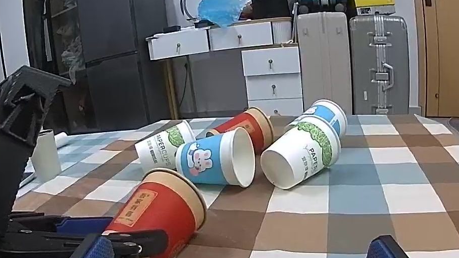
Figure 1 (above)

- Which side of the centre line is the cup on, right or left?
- right
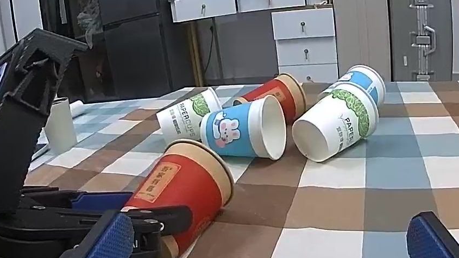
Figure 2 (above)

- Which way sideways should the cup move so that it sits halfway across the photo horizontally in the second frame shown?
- left
